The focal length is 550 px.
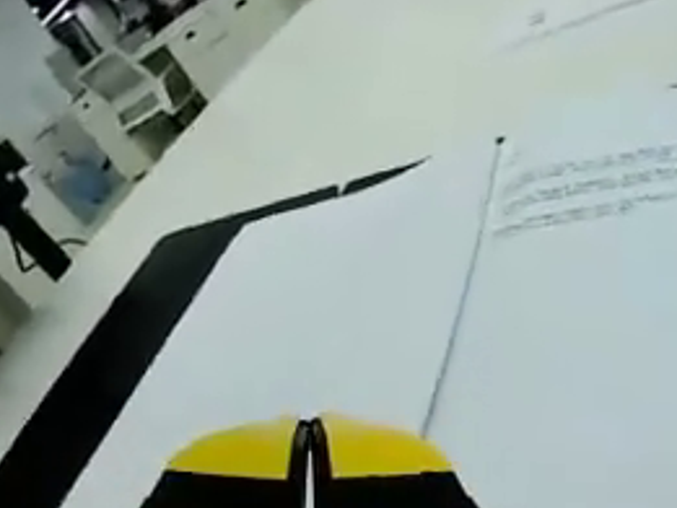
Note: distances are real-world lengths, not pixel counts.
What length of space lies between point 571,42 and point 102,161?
3.902 m

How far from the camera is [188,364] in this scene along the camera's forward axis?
26.7cm

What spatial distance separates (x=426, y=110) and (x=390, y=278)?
0.156m

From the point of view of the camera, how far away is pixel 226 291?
0.995 ft

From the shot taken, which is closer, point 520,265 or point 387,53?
point 520,265

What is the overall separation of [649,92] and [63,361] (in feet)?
1.311

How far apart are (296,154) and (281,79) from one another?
0.245 metres

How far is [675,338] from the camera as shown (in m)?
0.129

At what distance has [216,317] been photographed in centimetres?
28.8

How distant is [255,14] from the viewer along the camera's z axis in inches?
92.73

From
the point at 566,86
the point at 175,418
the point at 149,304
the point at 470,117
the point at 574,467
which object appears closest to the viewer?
the point at 574,467

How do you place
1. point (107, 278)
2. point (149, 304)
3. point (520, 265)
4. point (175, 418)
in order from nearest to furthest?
point (520, 265) < point (175, 418) < point (149, 304) < point (107, 278)

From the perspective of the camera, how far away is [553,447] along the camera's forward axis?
0.130m

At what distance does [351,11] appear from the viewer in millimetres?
681

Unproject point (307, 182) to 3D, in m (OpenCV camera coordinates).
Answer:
(-0.020, -0.047, 0.356)

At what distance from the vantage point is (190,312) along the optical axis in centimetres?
30.8

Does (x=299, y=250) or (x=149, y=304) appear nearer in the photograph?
(x=299, y=250)

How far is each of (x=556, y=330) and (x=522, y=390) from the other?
0.071ft

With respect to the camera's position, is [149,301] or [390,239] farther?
[149,301]

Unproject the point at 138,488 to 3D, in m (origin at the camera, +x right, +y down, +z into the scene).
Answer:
(-0.083, 0.104, 0.211)

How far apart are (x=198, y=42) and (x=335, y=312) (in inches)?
105.08

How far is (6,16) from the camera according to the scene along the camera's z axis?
3804 millimetres

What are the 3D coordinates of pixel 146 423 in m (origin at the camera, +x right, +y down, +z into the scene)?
(-0.091, 0.085, 0.246)
